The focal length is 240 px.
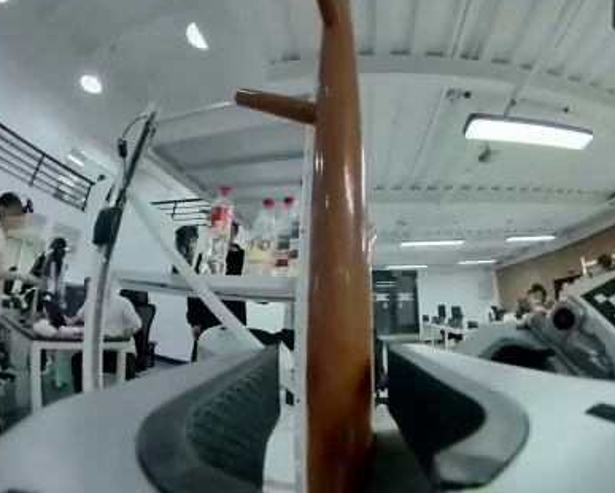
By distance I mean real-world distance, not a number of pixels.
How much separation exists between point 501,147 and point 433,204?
1.300m

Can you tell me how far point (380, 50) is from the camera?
123.0 cm

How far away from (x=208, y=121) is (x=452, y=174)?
9.734 feet

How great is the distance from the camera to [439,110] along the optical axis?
1661 mm

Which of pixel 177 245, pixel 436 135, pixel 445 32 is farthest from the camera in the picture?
pixel 436 135

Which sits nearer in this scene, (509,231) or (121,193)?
(121,193)

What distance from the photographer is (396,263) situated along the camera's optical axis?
15.541ft

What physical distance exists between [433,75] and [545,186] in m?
3.169

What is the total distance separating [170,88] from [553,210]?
583.4 centimetres

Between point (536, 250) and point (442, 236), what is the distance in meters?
2.669

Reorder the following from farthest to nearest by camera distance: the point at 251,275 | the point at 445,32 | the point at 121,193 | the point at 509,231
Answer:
the point at 509,231 > the point at 445,32 > the point at 121,193 > the point at 251,275

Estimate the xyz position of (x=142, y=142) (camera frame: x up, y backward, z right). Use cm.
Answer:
(32.0, -65.5, -53.1)

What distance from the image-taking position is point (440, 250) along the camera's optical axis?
4596mm

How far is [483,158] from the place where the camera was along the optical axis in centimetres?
163.2

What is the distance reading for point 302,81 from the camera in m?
1.348

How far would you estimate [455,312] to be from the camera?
466.7 centimetres

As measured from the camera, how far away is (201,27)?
3.675ft

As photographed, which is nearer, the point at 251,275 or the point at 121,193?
the point at 251,275

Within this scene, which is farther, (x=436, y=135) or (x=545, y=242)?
(x=545, y=242)

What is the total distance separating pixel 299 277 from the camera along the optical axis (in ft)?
1.418

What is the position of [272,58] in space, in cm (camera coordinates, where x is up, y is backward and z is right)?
(126.8, -136.4, -26.9)

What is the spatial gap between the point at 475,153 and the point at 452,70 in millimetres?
1386

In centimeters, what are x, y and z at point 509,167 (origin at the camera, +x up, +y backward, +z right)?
(98.0, -228.3, 250.5)
